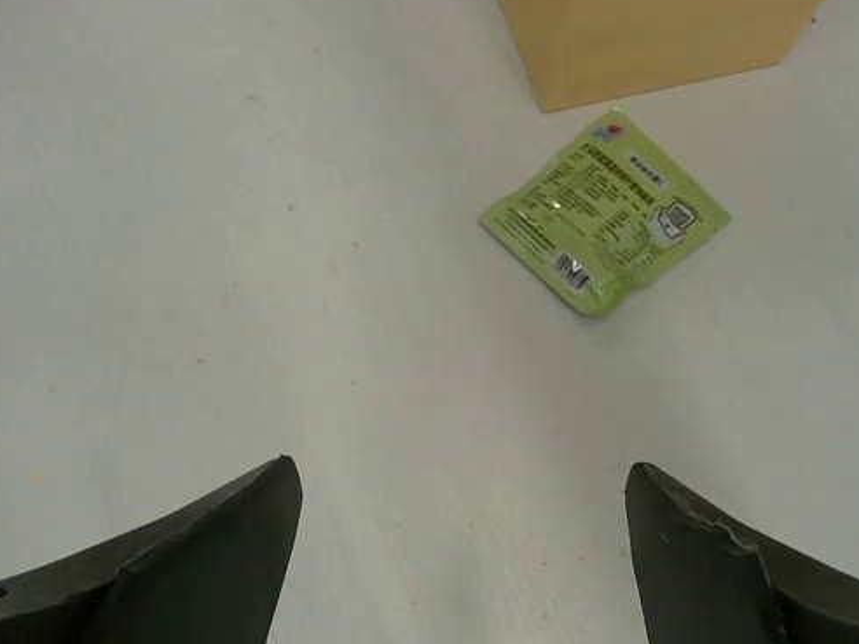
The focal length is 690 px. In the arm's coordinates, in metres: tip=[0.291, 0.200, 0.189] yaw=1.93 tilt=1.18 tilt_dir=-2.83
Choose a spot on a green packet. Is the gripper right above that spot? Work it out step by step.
Green packet: at (606, 215)
Going straight down, the gripper lands at: (432, 544)
Error right in the image ≈ 0.084 m
Error up in the image ≈ 0.166 m
Image right, in the arm's axes = (cos(yaw), sin(yaw)) = (cos(1.93), sin(1.93)) = (-0.352, 0.936)
Image up, in the arm's axes = (-sin(yaw), cos(yaw)) = (-0.936, -0.352)
Move = error right × image right + error up × image up = 0.084 × (-0.352, 0.936) + 0.166 × (-0.936, -0.352) = (-0.185, 0.020) m
New position = tip + move = (0.291, 0.200) + (-0.185, 0.020) = (0.106, 0.220) m
Length of the move = √((-0.185)² + 0.020²) = 0.186 m
Lined up (within 0.02 m)? 0.186 ≥ 0.02, so no
